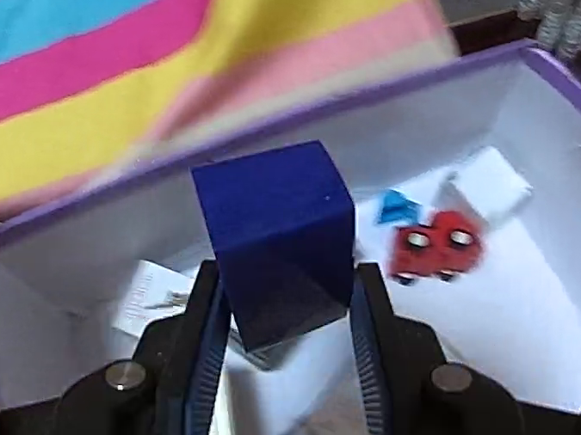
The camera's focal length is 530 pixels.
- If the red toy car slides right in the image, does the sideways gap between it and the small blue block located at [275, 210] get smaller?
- no
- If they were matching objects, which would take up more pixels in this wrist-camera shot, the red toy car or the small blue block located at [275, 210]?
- the small blue block
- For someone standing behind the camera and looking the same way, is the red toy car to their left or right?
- right
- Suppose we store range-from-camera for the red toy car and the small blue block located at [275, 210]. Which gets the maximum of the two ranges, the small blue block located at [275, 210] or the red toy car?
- the red toy car
